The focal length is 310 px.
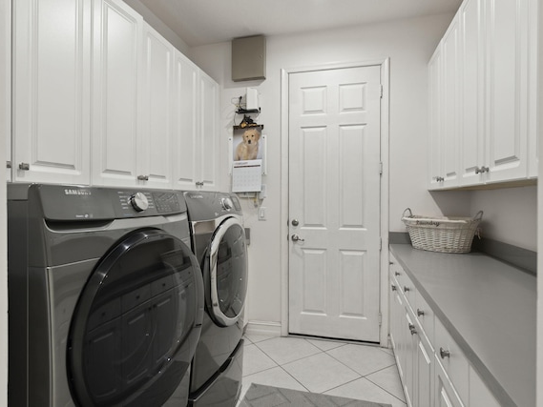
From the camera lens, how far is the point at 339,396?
6.18 feet

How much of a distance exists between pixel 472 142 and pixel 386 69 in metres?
1.27

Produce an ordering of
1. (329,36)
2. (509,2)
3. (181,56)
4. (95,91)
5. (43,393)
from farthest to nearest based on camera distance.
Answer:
(329,36) → (181,56) → (95,91) → (509,2) → (43,393)

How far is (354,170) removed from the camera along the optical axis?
8.60ft

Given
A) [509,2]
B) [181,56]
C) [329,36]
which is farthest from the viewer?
[329,36]

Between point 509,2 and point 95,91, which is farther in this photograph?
point 95,91

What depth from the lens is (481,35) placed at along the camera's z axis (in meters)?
1.46

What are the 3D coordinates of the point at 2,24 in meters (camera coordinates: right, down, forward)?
(-0.43, -0.29, 0.50)

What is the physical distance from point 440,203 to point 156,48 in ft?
7.62

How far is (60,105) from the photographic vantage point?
51.8 inches

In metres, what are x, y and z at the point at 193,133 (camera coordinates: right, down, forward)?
(-0.61, -0.54, 2.43)

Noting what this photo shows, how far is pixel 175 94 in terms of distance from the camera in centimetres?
218

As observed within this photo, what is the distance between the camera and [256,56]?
2.77m

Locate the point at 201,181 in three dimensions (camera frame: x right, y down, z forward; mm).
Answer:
(-571, -180, 2565)

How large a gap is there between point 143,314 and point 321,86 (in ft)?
7.69

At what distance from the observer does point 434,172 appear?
2.27 m

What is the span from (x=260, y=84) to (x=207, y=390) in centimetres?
241

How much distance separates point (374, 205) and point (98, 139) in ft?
6.65

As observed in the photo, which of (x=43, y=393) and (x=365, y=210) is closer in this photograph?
(x=43, y=393)

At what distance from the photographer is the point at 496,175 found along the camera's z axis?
1.32m

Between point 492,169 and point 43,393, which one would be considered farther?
point 492,169

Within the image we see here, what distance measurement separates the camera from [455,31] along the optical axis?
1836 millimetres

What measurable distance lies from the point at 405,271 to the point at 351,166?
115 cm
